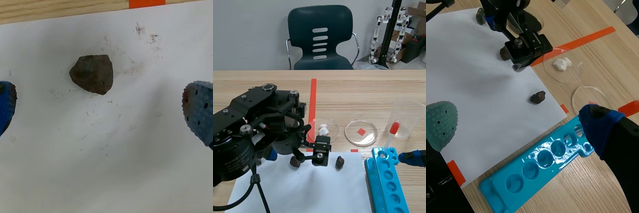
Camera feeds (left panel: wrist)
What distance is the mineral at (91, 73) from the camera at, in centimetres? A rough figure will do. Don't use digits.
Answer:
Twelve centimetres
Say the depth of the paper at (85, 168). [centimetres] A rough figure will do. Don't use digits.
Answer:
Eighteen centimetres
